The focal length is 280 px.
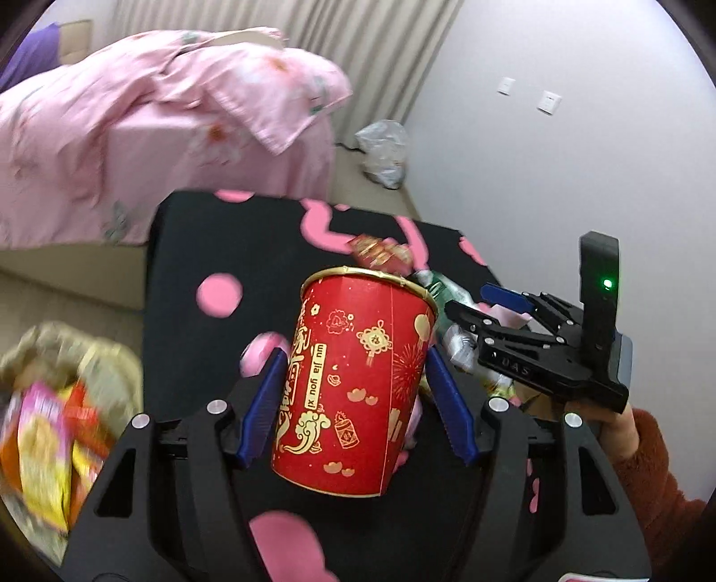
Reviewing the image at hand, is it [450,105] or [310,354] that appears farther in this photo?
[450,105]

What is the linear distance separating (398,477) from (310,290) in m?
0.17

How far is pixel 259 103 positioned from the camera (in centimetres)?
29.9

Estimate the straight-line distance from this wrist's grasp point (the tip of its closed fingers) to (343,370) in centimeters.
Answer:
4.0

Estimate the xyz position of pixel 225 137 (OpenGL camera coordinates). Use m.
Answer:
(-0.195, 0.225, -0.340)

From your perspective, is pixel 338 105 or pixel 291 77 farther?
pixel 338 105

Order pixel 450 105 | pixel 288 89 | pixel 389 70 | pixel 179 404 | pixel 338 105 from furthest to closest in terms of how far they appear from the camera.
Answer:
pixel 389 70 > pixel 450 105 > pixel 338 105 > pixel 288 89 > pixel 179 404

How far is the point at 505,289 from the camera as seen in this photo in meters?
0.25

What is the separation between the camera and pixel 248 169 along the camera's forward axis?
38.6cm

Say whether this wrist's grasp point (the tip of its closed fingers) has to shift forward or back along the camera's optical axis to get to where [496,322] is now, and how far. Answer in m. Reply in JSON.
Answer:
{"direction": "forward", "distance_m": 0.064}

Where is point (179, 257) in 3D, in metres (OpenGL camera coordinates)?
(-0.173, 0.028, -0.232)

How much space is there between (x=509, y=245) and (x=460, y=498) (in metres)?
0.91

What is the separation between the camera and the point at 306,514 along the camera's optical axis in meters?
0.14

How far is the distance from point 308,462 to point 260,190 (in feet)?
1.38

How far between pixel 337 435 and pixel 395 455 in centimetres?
2.6

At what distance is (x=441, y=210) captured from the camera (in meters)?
1.33

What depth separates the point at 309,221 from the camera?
1.149 ft

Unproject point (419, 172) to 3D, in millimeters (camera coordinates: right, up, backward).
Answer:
(411, 713, -1601)

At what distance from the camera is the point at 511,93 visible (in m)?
0.82

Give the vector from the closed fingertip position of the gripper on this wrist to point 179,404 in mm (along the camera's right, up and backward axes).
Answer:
(-123, -49, -21)

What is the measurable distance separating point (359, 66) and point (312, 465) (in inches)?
88.55

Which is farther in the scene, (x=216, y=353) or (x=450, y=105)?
(x=450, y=105)

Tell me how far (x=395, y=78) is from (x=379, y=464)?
7.591 feet

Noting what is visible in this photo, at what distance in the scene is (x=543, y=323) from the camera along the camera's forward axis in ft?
0.70

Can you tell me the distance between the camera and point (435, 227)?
1.672 ft

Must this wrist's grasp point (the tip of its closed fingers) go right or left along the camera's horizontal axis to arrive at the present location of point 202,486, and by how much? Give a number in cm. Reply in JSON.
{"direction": "left", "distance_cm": 3.5}

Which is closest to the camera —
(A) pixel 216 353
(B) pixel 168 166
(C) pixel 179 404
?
(C) pixel 179 404
